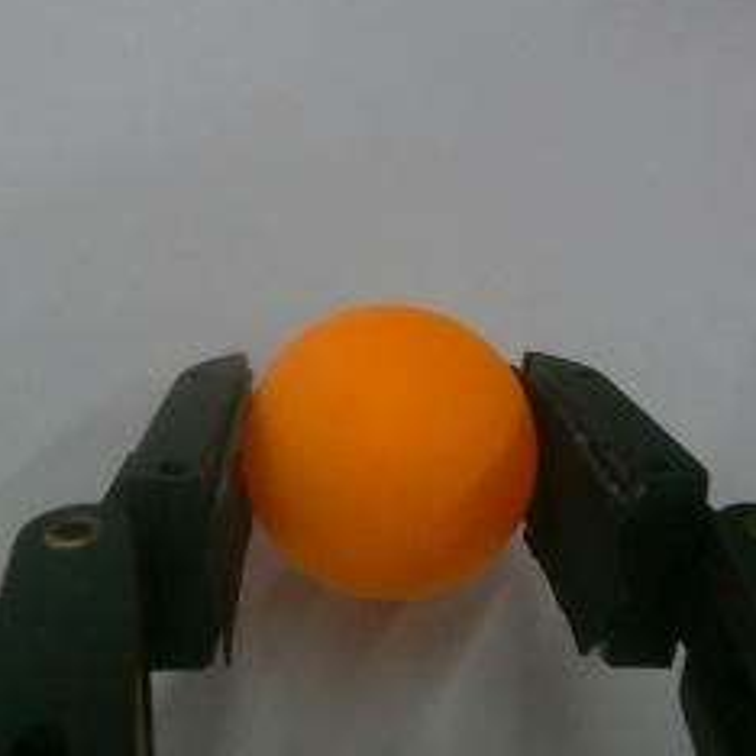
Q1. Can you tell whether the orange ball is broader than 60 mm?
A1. nope

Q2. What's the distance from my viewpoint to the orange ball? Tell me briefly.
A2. 70 mm.

